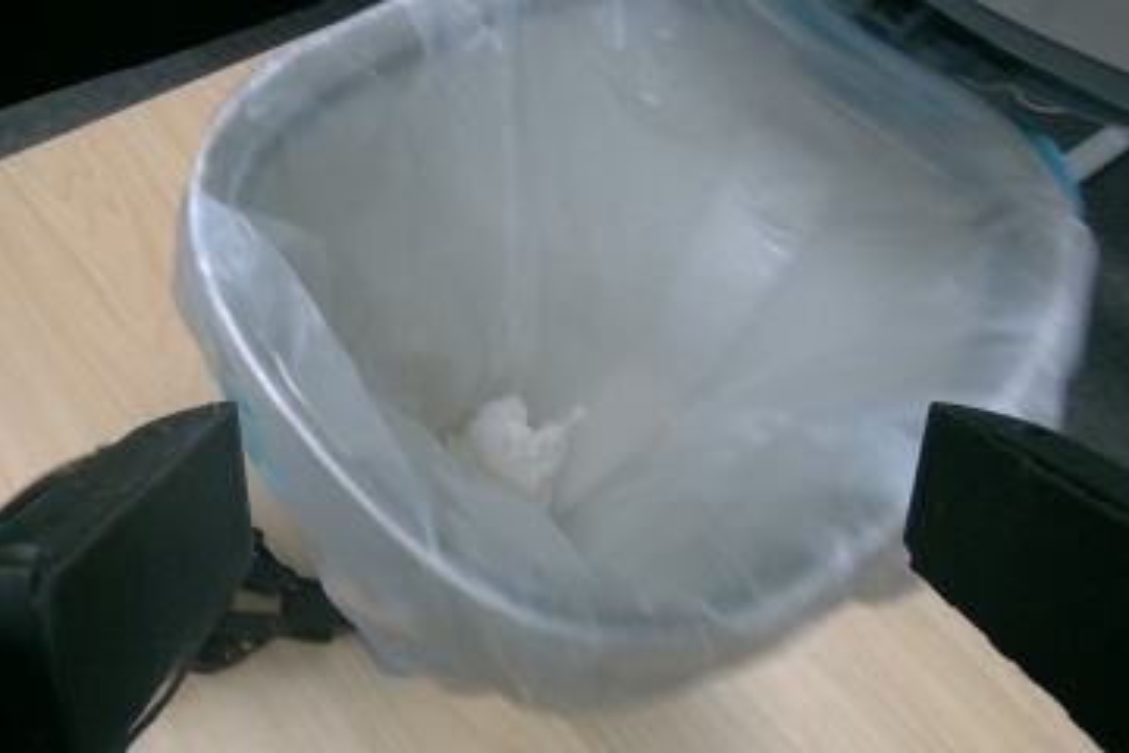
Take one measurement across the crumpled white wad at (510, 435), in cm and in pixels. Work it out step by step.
Physical size ≈ 5.6 cm
Endpoints: (467, 419), (564, 457)
Size in the image = √((564 - 467)² + (457 - 419)²) = 104 px
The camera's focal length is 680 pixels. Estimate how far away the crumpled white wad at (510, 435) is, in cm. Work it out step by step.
Distance from the camera = focal length × physical size / size in the image = 680 × 5.6 / 104 = 36.6 cm
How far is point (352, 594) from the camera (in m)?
0.140
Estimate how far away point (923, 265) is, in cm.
20.1
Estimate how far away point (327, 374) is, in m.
0.153
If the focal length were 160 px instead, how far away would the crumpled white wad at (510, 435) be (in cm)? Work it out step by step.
Distance from the camera = focal length × physical size / size in the image = 160 × 5.6 / 104 = 8.6 cm
